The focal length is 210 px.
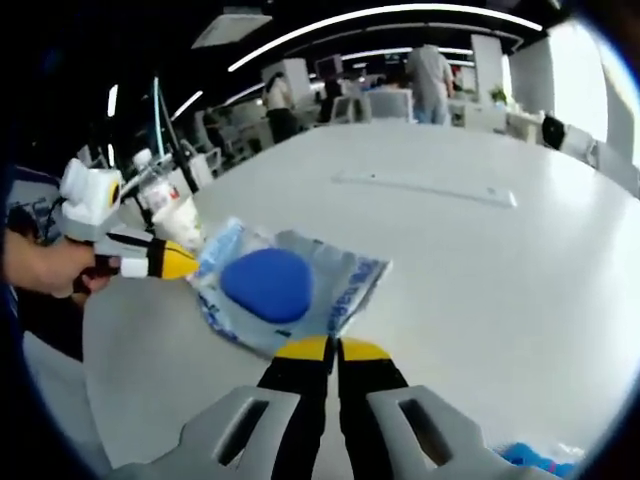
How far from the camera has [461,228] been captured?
0.204 m

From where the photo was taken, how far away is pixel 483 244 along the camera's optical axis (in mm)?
179

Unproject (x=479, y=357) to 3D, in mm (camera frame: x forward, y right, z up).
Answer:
(103, 103, -78)

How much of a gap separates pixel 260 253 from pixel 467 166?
0.385 m

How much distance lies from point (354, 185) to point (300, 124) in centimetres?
344.1

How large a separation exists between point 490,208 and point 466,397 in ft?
0.764

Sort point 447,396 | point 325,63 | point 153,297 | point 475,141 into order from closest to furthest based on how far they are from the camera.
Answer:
point 447,396 < point 153,297 < point 475,141 < point 325,63

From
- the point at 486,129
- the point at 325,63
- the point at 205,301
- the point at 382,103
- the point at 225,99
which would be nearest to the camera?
the point at 205,301

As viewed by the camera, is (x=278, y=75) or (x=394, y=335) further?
(x=278, y=75)

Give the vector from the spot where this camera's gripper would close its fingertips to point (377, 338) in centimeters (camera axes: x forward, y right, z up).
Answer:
(1.0, 2.2, -1.2)

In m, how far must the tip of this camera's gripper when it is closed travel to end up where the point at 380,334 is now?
0.029

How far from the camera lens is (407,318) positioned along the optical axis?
0.474ft

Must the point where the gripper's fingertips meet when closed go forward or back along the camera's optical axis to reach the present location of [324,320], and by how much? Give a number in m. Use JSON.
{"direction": "forward", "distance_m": 0.020}

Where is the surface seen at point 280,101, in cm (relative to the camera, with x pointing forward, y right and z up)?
(273.3, -78.2, 223.9)

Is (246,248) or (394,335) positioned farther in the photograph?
(246,248)

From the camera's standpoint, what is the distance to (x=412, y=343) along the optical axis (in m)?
0.128

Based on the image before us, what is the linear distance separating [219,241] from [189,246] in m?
0.055

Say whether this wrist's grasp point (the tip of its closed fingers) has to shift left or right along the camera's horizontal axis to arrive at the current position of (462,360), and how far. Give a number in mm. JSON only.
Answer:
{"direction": "right", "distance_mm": 78}

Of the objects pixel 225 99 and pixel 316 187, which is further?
pixel 225 99

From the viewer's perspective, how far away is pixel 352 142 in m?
0.556

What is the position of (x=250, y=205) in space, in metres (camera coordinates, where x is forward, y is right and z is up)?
(0.351, -0.140, 0.067)

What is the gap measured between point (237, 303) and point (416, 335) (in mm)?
155

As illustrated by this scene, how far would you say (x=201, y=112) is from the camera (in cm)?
394.0

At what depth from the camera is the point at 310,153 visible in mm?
536

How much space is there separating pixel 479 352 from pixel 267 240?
0.765 ft

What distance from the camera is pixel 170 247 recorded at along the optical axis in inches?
7.33

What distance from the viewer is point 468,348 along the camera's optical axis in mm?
112
